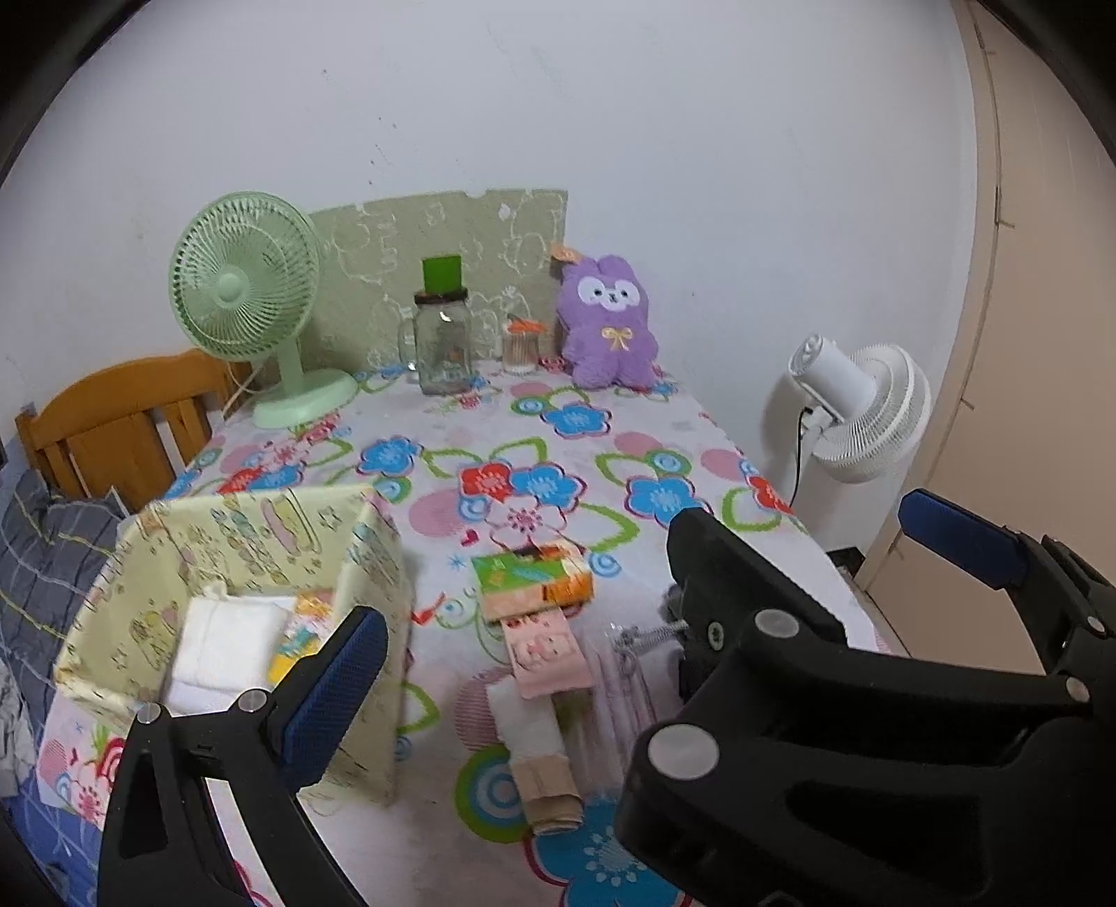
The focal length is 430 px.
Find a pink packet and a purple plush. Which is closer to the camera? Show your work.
Pink packet: at (548, 656), depth ≈ 22.8 cm
Purple plush: at (611, 328), depth ≈ 56.2 cm
Compare the depths: 22.8 < 56.2
Closer to the camera: pink packet
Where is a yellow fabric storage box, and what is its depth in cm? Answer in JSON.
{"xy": [363, 559], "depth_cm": 19.0}
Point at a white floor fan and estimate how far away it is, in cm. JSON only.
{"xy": [865, 412], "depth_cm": 61.3}
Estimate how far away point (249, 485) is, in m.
0.39
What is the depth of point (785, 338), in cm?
74.7
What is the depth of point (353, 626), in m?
0.10
